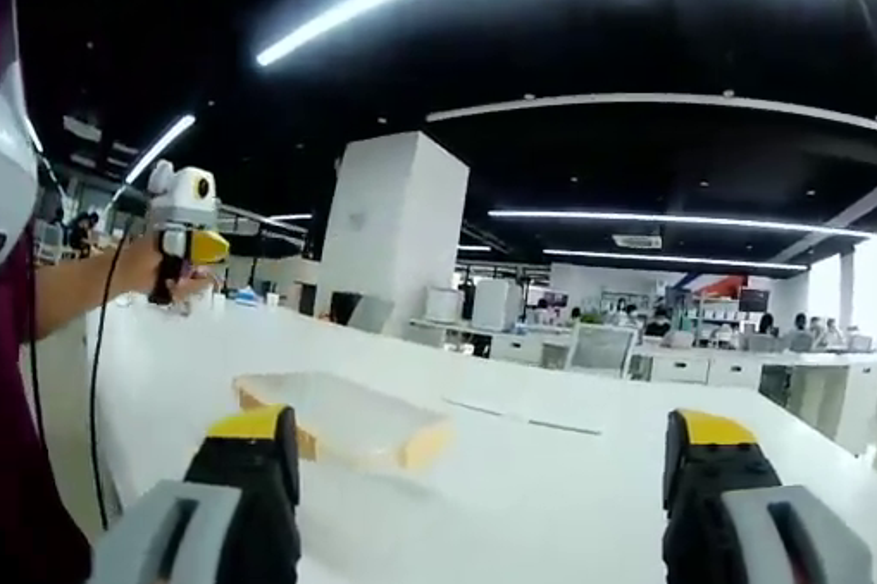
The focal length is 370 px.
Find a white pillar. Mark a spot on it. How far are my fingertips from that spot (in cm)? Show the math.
Where the fingertips would meet: pixel (511, 406), depth ≈ 12.8 cm
White pillar: pixel (397, 212), depth ≈ 341.5 cm
Forward = object depth − fingertip depth = 341.5 − 12.8 = 328.7 cm
Right of the fingertips ≈ -81.8 cm
Down from the fingertips ≈ -48.8 cm
Straight-line distance = √(forward² + right² + down²) = √(328.7² + (-81.8)² + (-48.8)²) = 342.2 cm
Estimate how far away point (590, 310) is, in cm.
557.7
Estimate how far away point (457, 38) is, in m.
2.39
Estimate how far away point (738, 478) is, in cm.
5.7
